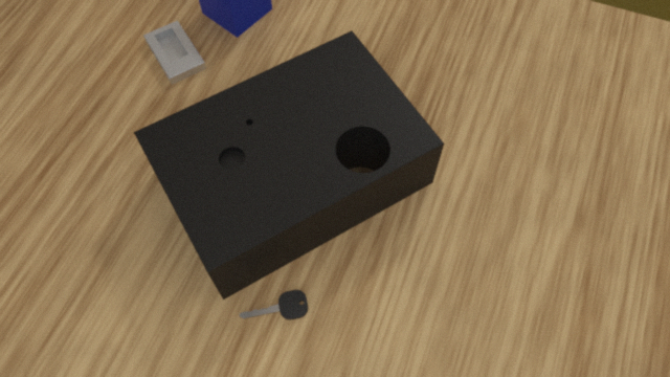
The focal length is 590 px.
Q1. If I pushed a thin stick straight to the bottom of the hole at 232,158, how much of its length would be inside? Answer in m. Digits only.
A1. 0.006

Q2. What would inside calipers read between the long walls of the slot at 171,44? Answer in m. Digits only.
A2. 0.019

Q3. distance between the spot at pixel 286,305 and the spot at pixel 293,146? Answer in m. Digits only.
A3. 0.127

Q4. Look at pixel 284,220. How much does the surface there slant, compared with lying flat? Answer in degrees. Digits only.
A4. 0

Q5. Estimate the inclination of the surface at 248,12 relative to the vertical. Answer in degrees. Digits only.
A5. 0

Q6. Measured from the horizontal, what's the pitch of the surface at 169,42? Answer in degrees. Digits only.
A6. 0

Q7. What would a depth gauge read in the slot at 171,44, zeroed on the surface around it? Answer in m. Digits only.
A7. 0.007

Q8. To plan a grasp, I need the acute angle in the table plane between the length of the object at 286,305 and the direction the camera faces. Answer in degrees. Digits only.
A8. 79

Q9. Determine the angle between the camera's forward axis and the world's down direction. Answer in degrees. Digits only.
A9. 28

